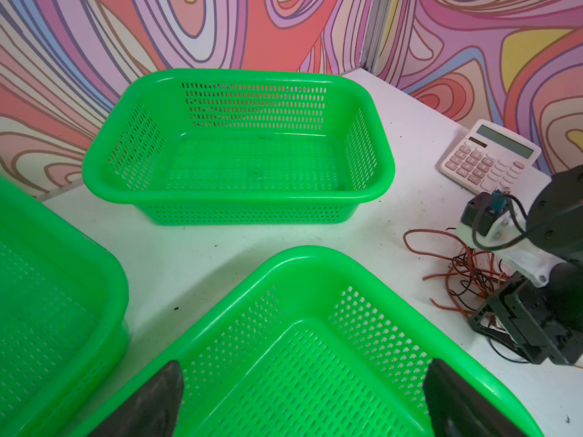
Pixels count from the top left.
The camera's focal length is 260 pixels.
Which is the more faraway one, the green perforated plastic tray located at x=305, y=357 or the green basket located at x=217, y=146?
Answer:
The green basket is the farther one.
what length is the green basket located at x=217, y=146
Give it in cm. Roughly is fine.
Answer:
About 37 cm, I think.
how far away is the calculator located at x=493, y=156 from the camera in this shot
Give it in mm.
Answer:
Looks like 476 mm.
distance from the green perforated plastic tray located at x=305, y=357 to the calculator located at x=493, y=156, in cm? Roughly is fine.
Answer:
Just about 47 cm.
